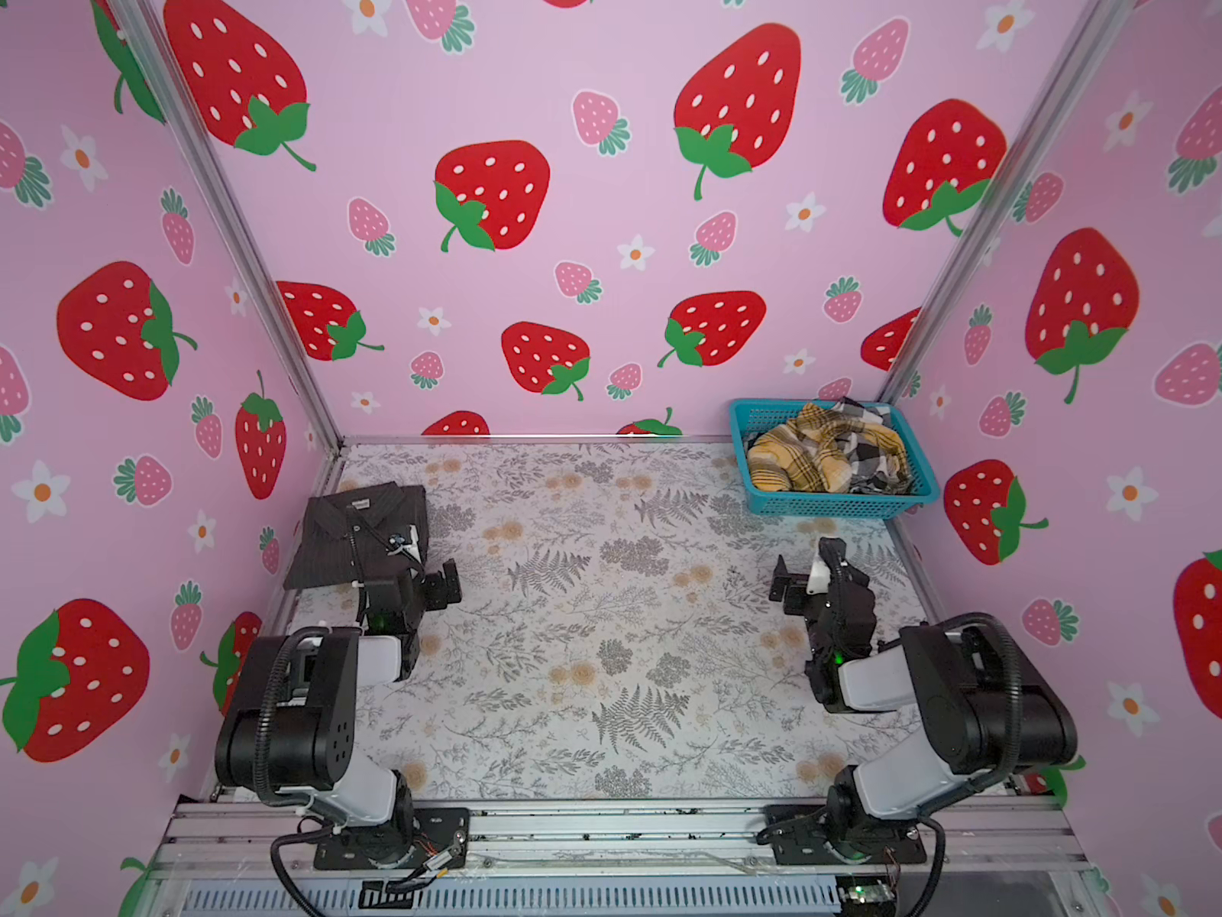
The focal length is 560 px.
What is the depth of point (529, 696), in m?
0.881
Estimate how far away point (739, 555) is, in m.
1.049
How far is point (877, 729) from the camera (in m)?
0.848
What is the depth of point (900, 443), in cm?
108.2
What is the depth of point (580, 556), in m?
1.046
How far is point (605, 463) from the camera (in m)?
1.199
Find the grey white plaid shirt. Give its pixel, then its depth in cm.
(872, 470), 101.5 cm
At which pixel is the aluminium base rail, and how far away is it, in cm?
(1005, 855), 73.8 cm
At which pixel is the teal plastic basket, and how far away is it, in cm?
(768, 503), 105.5 cm
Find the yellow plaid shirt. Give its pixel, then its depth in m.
(802, 455), 1.056 m
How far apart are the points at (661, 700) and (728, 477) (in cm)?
50.5
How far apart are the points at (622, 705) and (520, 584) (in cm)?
27.7
